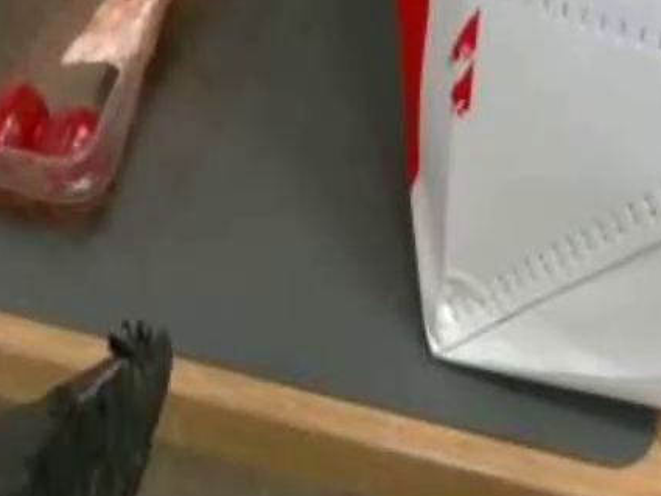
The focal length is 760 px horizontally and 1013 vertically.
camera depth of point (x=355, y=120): 34.1 cm
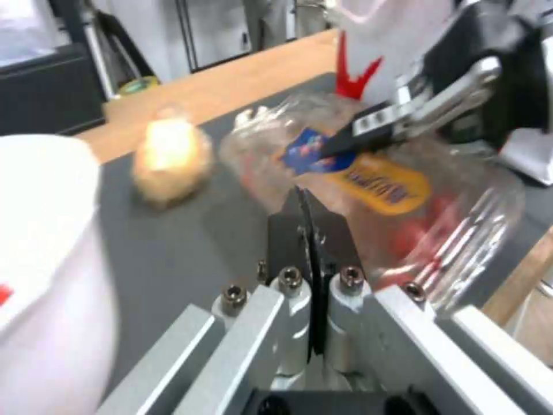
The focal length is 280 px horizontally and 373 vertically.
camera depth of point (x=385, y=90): 34.8 cm
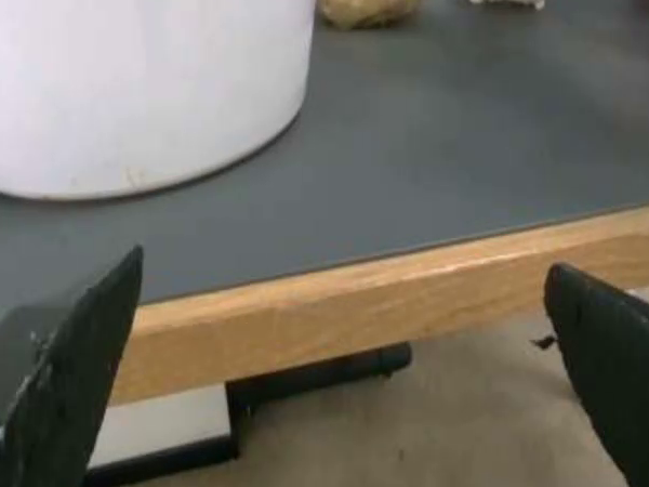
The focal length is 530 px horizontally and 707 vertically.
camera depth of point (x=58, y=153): 20.2 cm
